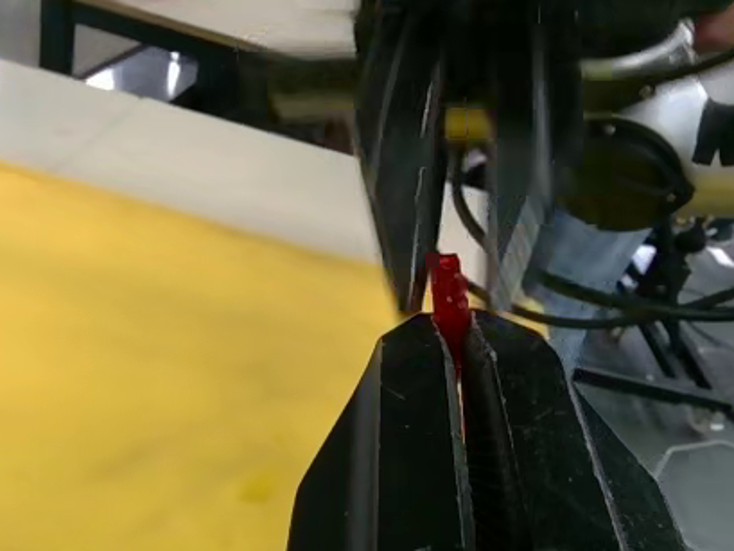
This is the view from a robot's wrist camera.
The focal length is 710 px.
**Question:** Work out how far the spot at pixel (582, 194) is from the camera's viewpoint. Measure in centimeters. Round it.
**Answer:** Approx. 30 cm

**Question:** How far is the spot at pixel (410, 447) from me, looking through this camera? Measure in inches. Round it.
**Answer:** Approx. 3 in

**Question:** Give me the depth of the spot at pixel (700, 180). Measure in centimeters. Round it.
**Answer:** Approx. 29 cm

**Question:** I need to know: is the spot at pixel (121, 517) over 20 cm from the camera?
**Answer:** Yes

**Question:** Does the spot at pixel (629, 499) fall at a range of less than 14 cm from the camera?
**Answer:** Yes

